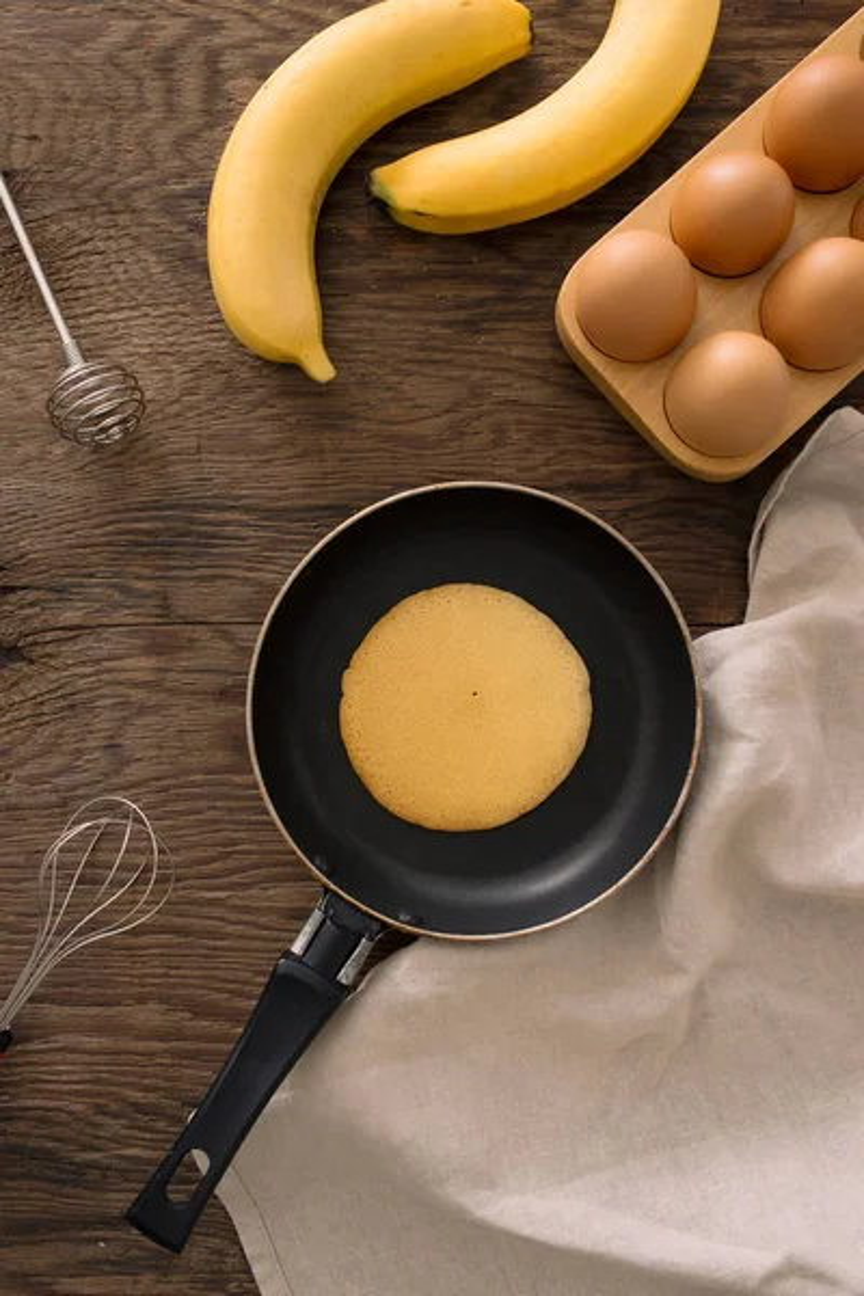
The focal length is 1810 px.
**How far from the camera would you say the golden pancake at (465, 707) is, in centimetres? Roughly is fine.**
70 cm

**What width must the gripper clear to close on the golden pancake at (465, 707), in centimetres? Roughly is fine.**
10 cm

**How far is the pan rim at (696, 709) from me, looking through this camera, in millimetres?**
678 mm

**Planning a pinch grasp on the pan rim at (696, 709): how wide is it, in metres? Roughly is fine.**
0.18 m

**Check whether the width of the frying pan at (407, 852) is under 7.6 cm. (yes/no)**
No

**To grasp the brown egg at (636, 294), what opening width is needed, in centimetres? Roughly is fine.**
4 cm

